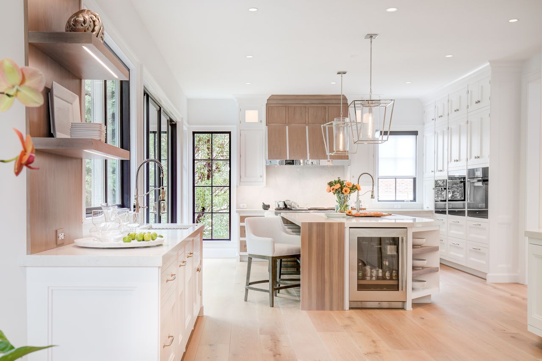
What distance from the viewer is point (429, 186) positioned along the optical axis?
22.8 feet

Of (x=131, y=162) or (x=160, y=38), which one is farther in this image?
(x=160, y=38)

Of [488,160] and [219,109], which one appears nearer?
[488,160]

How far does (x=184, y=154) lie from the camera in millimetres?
7012

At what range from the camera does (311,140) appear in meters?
6.98

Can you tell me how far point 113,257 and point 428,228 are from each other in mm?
3279

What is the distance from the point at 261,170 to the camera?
7.02 m

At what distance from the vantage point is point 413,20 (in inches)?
153

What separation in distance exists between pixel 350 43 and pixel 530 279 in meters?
2.83

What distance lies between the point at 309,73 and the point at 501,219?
10.1 feet

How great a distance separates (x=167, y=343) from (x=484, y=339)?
2.39m

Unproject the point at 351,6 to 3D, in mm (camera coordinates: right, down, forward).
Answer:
(691, -1493, 3582)

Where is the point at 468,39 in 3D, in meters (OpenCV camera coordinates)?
(2.08, -1.49, 4.41)

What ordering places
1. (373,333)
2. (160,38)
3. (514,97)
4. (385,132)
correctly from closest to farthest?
(373,333)
(160,38)
(514,97)
(385,132)

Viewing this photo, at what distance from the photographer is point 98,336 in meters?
1.82

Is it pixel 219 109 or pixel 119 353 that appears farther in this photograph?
pixel 219 109

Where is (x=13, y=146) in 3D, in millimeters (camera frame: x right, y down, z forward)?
(-1076, -144, 1746)

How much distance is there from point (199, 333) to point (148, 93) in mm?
2496

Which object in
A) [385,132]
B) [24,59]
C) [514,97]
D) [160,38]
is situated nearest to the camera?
[24,59]

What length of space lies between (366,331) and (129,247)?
2115mm

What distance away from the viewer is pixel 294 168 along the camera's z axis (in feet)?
23.7

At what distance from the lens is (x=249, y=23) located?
3963 mm

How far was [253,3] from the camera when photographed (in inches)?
139
